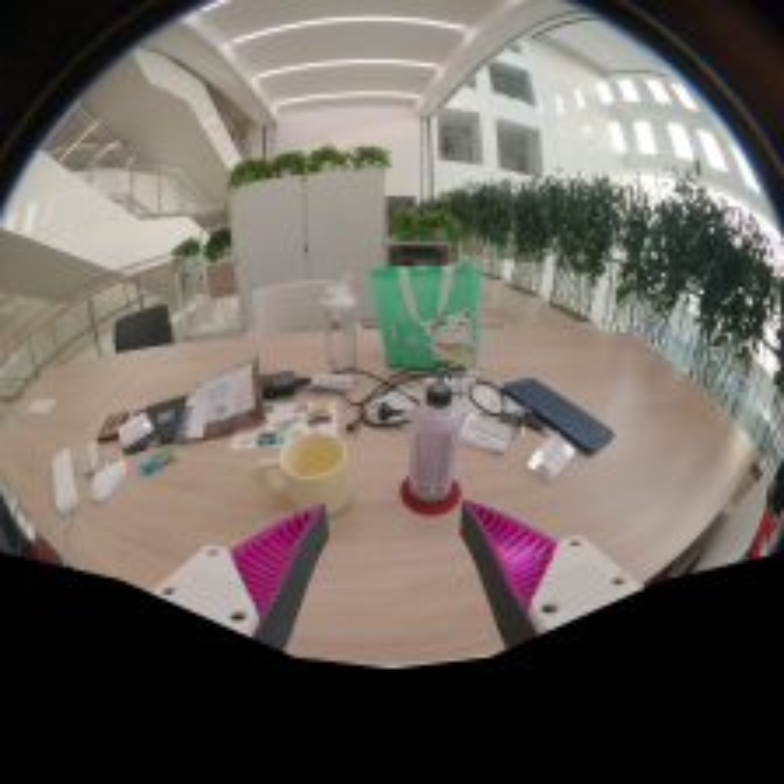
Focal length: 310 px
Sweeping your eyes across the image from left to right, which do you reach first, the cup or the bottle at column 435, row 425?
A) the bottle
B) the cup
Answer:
B)
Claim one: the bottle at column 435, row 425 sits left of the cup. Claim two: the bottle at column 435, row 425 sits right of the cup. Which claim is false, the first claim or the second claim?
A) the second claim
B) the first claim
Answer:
B)
